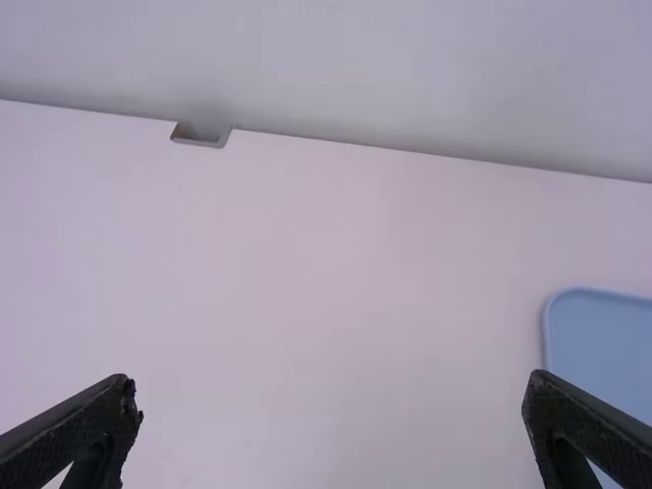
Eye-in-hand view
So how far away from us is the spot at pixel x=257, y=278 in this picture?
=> 35.5 cm
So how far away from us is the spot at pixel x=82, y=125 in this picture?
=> 45.7 cm
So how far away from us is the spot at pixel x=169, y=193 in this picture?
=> 40.5 cm
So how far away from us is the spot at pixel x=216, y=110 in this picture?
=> 46.1 cm
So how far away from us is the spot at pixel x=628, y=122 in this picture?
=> 37.7 cm
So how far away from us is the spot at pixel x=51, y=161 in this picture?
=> 43.0 cm
